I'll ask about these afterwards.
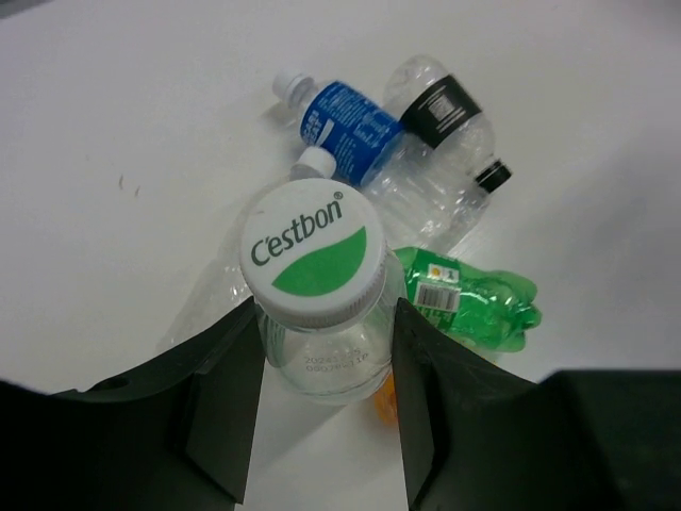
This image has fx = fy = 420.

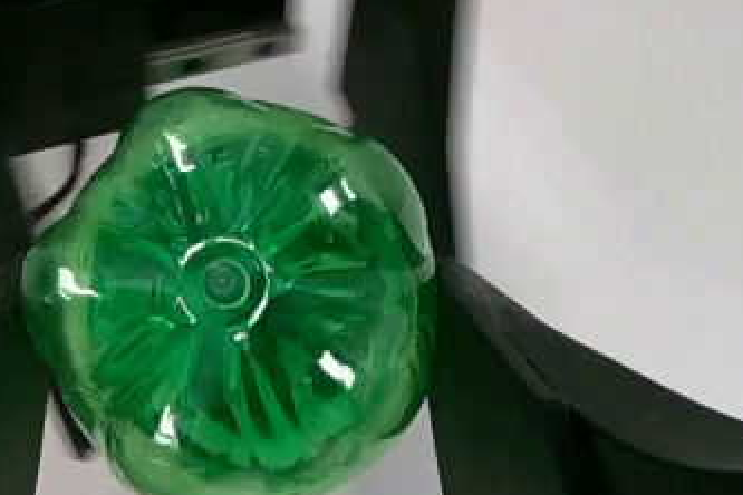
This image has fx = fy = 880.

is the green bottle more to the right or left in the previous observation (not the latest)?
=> right
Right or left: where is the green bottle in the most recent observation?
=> left
